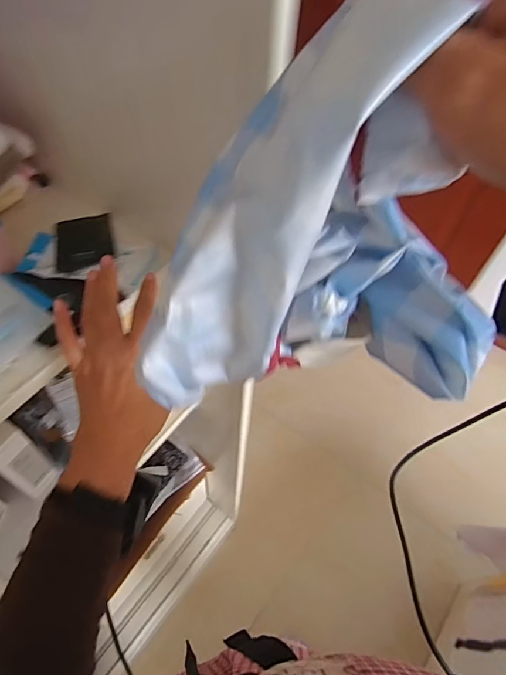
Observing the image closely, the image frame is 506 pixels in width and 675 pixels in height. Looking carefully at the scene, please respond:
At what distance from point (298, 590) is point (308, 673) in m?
1.183

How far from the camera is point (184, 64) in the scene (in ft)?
2.267

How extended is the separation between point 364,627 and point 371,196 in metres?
1.409

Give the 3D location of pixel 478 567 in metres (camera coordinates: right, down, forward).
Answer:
(0.645, 0.680, 1.380)

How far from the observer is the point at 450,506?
1.465 m

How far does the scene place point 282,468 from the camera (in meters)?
1.420

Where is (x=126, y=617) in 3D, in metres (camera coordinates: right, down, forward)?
(-0.330, 0.720, 1.064)

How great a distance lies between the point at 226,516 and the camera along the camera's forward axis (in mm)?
1269

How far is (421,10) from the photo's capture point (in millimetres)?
155

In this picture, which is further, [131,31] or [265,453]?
[265,453]

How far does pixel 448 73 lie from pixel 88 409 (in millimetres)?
315

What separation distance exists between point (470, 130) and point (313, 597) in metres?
1.442

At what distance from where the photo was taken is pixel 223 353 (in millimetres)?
252

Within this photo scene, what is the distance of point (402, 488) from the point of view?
1.560 m

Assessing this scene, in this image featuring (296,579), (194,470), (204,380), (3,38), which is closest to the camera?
(204,380)

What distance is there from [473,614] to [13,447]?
1090 mm

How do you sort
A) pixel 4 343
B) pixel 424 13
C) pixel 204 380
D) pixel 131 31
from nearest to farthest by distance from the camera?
pixel 424 13
pixel 204 380
pixel 4 343
pixel 131 31

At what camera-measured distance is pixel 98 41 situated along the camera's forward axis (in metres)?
0.643

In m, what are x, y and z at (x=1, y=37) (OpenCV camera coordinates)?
(-0.369, -0.437, 0.584)

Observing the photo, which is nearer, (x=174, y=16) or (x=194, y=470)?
(x=174, y=16)

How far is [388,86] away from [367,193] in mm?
47

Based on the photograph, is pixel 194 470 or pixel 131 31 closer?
pixel 131 31

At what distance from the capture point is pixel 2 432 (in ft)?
1.681
